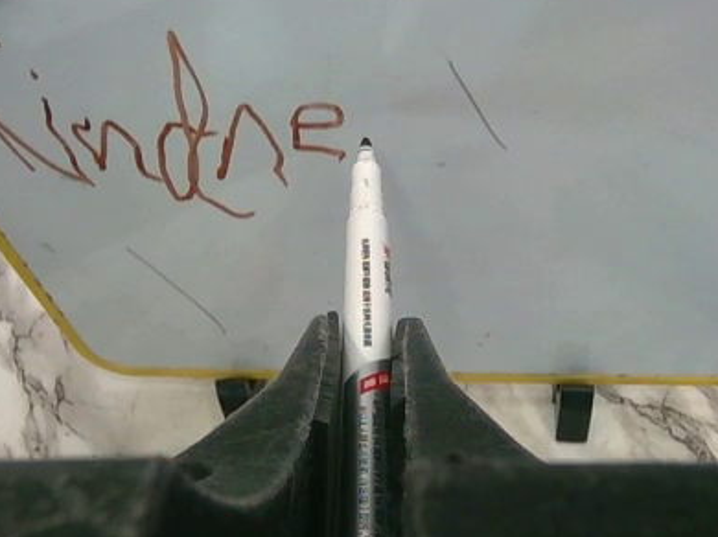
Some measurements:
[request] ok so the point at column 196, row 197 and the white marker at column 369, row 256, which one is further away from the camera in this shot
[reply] point at column 196, row 197
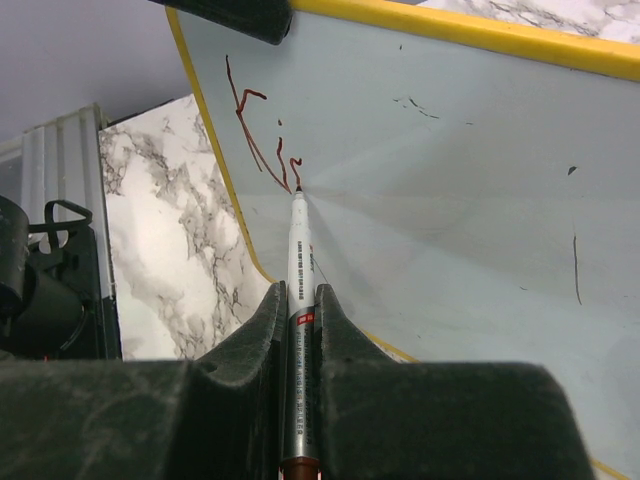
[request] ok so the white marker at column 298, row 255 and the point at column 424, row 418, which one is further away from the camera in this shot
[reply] white marker at column 298, row 255
